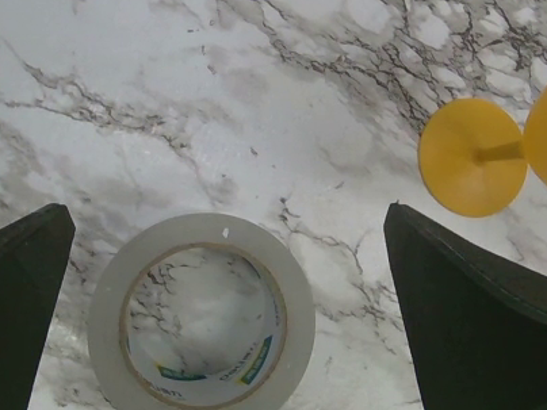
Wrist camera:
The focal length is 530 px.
1. Within the frame, could more equal-width items be lined up side by side to the right of the tape roll than to its left?
yes
2. With image rows numbered from the top starting at zero, is the row number of the tape roll larger than that of the marble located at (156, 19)?
yes
3. If this photo were rotated 90 degrees clockwise, would the marble end up nearer the top or bottom?
top
4. Scanning upward from the bottom edge of the image, which of the tape roll or the marble do you hit last?
the marble
